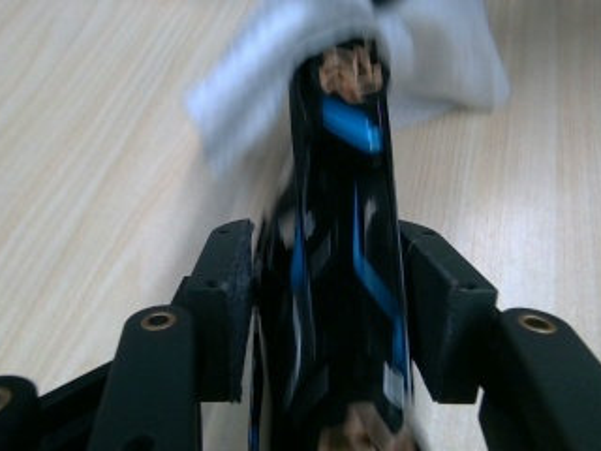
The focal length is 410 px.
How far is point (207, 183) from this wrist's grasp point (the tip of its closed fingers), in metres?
0.080

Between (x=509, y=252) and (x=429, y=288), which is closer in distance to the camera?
(x=429, y=288)

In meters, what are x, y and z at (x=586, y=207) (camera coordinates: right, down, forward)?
(0.110, -0.007, 0.160)

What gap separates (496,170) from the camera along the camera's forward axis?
17.0 centimetres

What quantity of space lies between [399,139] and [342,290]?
12.0 cm

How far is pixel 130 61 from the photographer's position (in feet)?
0.694

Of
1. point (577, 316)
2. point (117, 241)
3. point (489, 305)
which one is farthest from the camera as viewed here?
point (117, 241)

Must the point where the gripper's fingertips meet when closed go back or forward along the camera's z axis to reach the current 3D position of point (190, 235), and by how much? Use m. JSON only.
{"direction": "forward", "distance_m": 0.050}

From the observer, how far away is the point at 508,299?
0.146 meters

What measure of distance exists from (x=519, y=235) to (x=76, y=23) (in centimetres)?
25.4

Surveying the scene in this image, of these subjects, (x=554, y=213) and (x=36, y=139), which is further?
(x=36, y=139)

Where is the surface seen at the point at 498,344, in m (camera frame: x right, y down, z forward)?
(0.032, 0.019, 0.066)

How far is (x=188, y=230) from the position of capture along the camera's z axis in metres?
0.165

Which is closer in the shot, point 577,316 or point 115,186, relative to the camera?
point 577,316

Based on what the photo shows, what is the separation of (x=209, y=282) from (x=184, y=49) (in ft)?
0.591

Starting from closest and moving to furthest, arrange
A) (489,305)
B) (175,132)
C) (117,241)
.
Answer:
(489,305)
(117,241)
(175,132)

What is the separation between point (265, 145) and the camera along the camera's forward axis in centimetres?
18.1

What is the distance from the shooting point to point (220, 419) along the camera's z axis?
5.08 inches

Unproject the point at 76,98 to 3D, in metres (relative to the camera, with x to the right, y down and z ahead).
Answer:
(-0.114, -0.064, 0.201)

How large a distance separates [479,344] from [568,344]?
0.013 metres

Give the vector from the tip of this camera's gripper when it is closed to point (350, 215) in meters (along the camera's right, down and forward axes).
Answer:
(0.005, -0.010, -0.031)

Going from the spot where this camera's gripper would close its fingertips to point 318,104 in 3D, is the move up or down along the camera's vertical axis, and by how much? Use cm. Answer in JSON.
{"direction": "up", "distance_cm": 3.6}

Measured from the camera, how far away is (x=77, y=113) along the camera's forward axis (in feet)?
0.645

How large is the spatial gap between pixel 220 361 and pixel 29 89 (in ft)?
0.682

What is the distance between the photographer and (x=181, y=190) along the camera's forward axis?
173mm

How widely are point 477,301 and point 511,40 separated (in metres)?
0.185

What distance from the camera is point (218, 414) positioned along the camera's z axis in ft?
0.423
